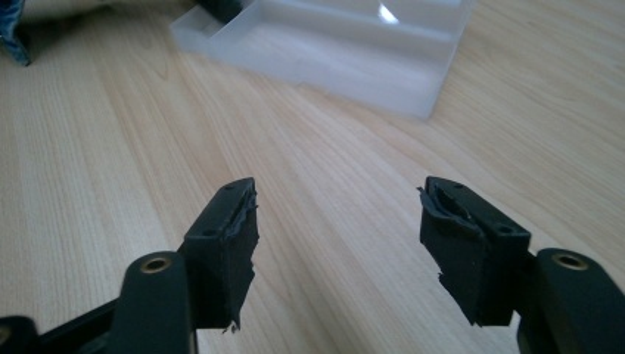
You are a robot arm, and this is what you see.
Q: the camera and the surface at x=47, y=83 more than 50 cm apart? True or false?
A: False
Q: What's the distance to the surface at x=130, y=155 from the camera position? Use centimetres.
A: 19.8
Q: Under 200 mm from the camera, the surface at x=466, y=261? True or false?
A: True
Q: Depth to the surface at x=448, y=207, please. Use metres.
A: 0.087
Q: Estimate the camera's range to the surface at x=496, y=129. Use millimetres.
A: 206
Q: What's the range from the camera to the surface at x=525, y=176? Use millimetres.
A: 184
